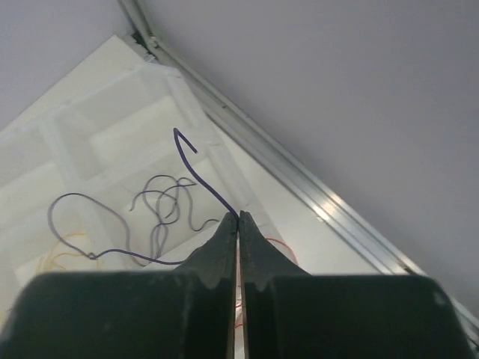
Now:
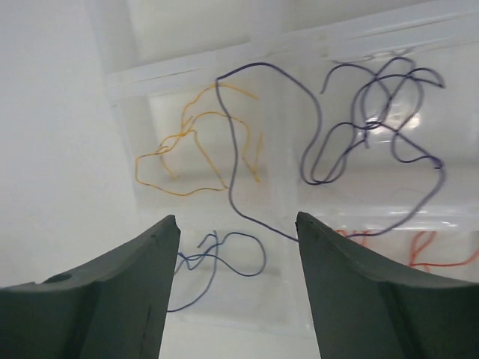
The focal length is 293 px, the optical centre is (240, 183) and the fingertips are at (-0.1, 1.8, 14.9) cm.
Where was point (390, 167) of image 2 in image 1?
[191, 236]
